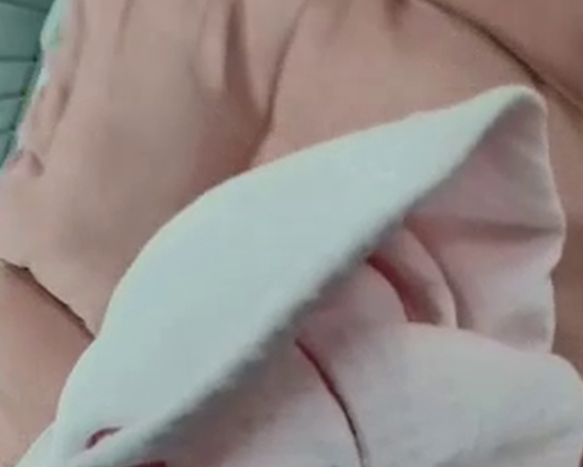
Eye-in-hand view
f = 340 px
**How far back from the spot at pixel [359, 64] is the spot at pixel [46, 166] along the optical axis, in cm? Round it. Return JSON.**
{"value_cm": 6}

**Of the spot at pixel [37, 243] and the spot at pixel [153, 30], which lies nearer to the camera? Return JSON.**
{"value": "spot at pixel [153, 30]"}

**Looking at this photo, what's the depth of the spot at pixel [55, 109], in cm? Round it. Return JSON.**
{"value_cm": 22}

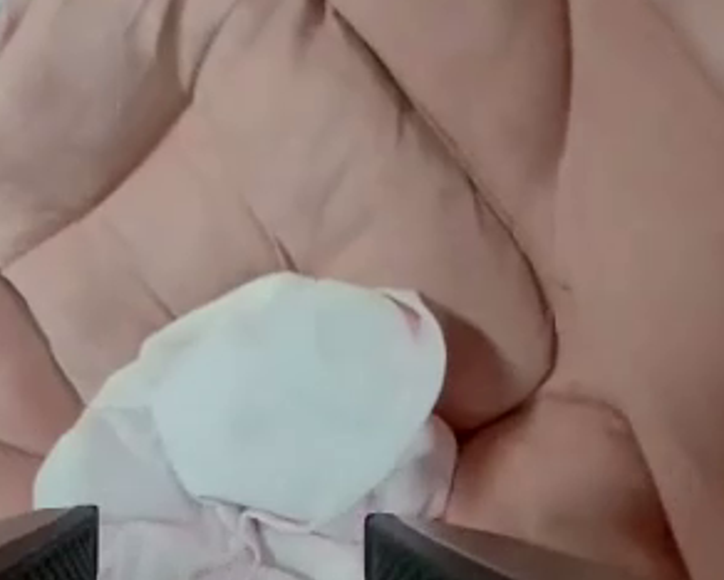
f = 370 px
**Of the spot at pixel [125, 48] and the spot at pixel [150, 311], which lies nearer to the camera? Return JSON.**
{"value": "spot at pixel [125, 48]"}

**Looking at this photo, what's the depth of the spot at pixel [509, 365], in cm? Round it. Return JSON.**
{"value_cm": 22}

